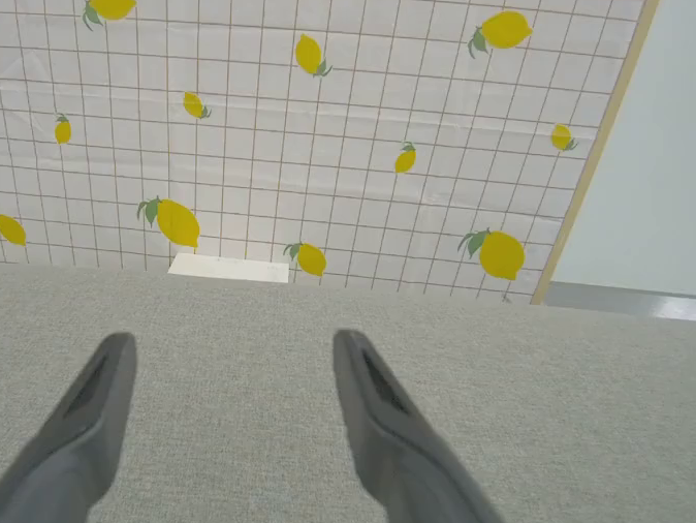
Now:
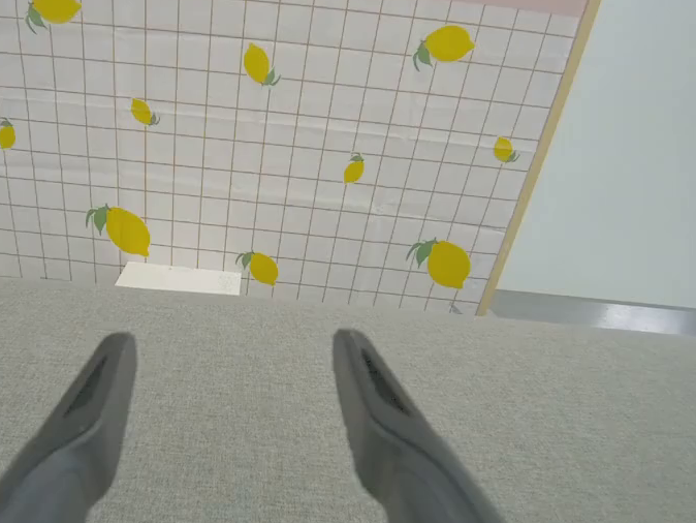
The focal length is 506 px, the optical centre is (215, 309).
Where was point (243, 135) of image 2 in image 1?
[293, 127]
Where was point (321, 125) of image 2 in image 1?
[373, 115]
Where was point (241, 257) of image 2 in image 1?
[289, 248]
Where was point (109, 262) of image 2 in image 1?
[160, 253]
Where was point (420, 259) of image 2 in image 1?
[472, 250]
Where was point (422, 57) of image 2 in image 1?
[478, 44]
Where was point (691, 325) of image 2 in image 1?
out of view
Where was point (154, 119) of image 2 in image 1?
[205, 112]
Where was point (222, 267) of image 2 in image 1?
[270, 258]
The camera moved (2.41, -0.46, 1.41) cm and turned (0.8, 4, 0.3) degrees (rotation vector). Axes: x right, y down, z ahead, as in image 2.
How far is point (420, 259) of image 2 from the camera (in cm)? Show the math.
Same point in image 1: (472, 250)
Lens distortion: small
Without the rotation = (472, 250) rotated by (-0.8, -4, -0.3) degrees = (428, 258)
Shift in x = 428 - 420 = 8 px, too small to triangulate
Depth ≈ 90.6 cm
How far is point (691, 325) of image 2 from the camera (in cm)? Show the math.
Same point in image 1: out of view, so can't triangulate
Depth ≈ 112.5 cm
